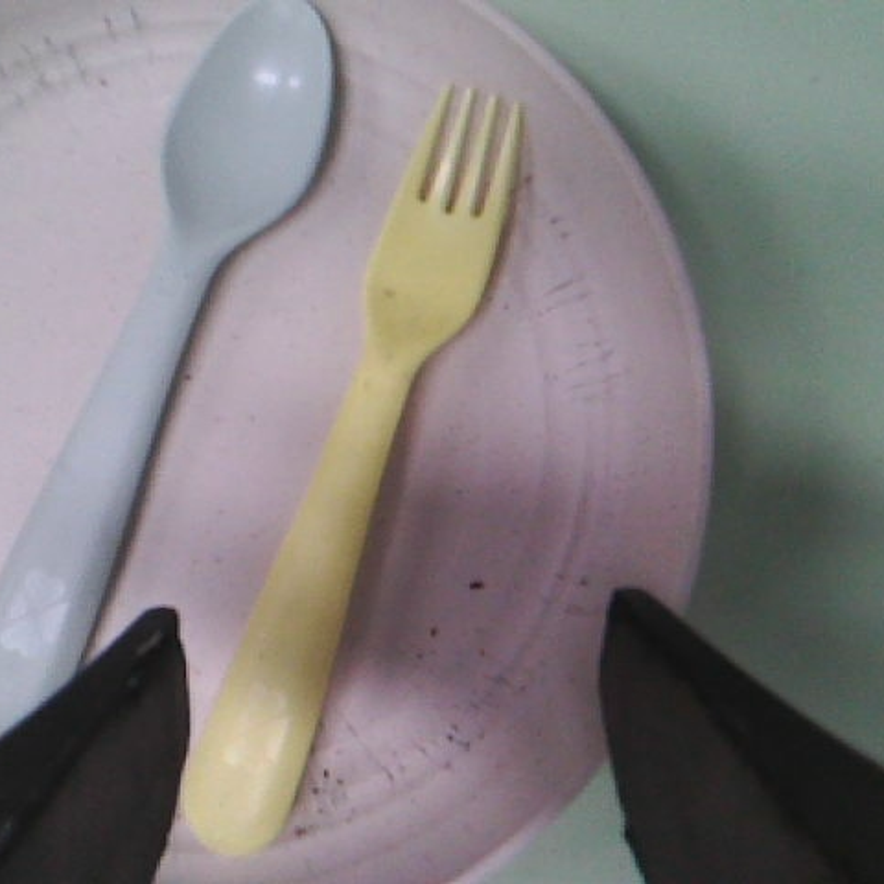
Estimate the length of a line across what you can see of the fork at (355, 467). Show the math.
Physical size ≈ 16.1 cm
Edges: (212, 850), (494, 96)
Apparent size = √((494 - 212)² + (850 - 96)²) = 805 px
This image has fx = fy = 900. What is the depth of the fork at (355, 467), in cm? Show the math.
Distance = focal length × physical size / apparent size = 900 × 16.1 / 805 = 18.0 cm
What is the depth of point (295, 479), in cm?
19.4
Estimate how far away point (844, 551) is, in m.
0.20
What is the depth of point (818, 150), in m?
0.20
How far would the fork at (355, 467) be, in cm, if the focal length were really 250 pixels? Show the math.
Distance = focal length × physical size / apparent size = 250 × 16.1 / 805 = 5.0 cm
